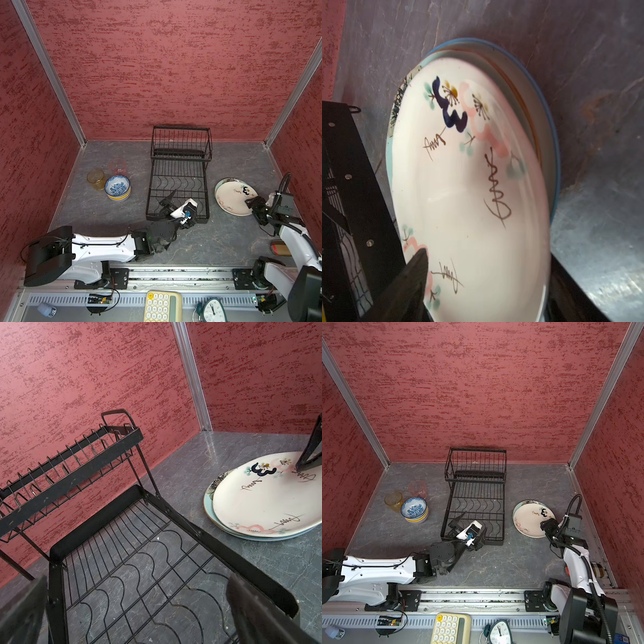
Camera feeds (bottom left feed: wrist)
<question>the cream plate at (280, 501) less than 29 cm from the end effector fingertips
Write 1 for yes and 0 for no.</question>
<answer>0</answer>
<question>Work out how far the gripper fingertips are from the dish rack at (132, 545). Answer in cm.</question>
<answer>around 33.2 cm</answer>
